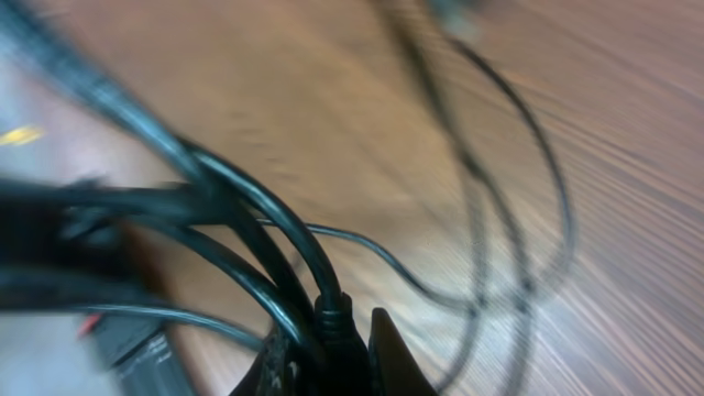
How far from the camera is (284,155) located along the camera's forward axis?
438mm

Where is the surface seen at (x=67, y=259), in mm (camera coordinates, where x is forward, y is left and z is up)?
(331, 264, -59)

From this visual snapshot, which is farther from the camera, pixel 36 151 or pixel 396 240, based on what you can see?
pixel 36 151

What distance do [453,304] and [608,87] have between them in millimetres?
300

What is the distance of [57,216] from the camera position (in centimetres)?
32.0

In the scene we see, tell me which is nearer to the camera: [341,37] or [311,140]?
[311,140]

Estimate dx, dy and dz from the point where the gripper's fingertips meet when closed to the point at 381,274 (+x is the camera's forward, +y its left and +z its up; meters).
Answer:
(0.265, -0.033, -0.044)

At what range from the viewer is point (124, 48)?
58.4cm

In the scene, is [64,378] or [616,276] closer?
[616,276]

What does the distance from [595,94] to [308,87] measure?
34.0 centimetres

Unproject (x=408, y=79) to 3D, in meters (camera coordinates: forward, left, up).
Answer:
(0.449, -0.075, 0.147)

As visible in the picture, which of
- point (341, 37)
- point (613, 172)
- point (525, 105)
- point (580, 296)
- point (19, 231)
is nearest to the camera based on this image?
point (19, 231)

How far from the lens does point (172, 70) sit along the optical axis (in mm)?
540

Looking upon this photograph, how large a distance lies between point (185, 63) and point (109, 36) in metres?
0.187

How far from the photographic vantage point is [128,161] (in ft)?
1.591

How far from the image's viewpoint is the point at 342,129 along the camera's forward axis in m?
0.438

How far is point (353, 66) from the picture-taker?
47.4 centimetres

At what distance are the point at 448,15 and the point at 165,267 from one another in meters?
0.481

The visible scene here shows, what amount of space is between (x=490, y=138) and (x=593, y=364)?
0.235 meters

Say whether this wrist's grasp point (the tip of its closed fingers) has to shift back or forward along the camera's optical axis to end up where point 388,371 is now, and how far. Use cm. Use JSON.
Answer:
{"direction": "back", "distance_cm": 3.1}

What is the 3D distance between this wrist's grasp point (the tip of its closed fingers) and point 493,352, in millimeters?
276

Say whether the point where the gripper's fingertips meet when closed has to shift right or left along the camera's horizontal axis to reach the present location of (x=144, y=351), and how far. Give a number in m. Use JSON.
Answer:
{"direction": "left", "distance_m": 0.206}

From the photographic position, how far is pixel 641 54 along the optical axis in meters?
0.404

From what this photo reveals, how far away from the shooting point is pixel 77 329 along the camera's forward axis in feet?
1.265

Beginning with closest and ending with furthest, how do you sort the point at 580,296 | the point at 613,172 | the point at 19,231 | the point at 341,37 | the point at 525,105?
the point at 19,231 → the point at 580,296 → the point at 613,172 → the point at 525,105 → the point at 341,37

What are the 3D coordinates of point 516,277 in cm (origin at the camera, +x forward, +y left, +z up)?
(33.6, -15.8, -7.7)

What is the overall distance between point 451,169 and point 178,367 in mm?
348
